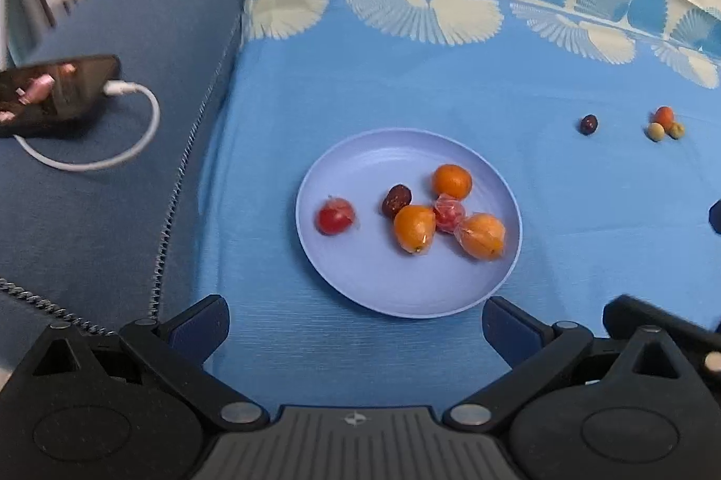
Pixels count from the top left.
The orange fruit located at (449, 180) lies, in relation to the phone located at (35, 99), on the right side of it in the image.
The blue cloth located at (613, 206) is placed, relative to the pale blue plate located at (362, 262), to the right in this shot.
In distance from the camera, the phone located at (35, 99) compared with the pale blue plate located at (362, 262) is closer.
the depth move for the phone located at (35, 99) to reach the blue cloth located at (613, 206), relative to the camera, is farther
